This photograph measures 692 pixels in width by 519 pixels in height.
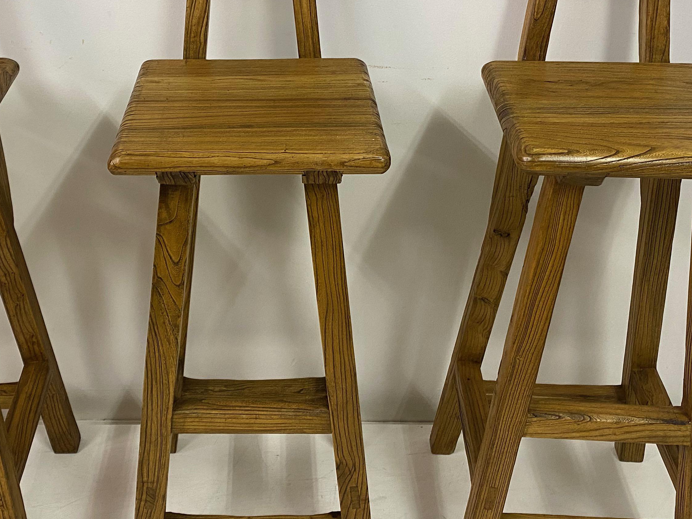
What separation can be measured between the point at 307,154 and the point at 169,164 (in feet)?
0.54

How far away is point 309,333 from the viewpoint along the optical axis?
6.29ft

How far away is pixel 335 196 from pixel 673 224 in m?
0.66

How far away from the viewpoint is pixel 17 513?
4.79ft

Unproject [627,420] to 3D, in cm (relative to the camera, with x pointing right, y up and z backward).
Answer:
(39, -22, -142)

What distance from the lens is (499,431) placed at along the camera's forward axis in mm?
1427

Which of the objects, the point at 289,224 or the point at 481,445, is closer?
the point at 481,445

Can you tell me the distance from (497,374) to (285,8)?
2.57ft

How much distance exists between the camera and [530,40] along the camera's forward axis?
4.92 feet

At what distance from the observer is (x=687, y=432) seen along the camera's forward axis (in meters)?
1.43

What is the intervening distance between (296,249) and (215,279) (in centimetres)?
17

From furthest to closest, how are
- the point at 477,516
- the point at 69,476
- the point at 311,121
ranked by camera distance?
the point at 69,476
the point at 477,516
the point at 311,121

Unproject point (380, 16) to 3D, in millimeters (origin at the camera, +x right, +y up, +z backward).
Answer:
(58, 406, -1603)

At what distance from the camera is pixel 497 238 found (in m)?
1.61

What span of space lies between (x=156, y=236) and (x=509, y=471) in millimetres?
617

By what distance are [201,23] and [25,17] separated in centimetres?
33

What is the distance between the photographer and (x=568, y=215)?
130cm

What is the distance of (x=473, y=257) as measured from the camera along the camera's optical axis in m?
1.85

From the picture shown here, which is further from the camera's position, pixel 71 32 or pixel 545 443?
pixel 545 443

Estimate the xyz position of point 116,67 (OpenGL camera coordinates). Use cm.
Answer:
(-39, 33, -162)

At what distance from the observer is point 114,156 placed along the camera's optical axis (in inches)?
44.7

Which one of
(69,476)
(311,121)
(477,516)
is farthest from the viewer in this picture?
(69,476)

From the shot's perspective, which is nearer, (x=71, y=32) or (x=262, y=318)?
(x=71, y=32)
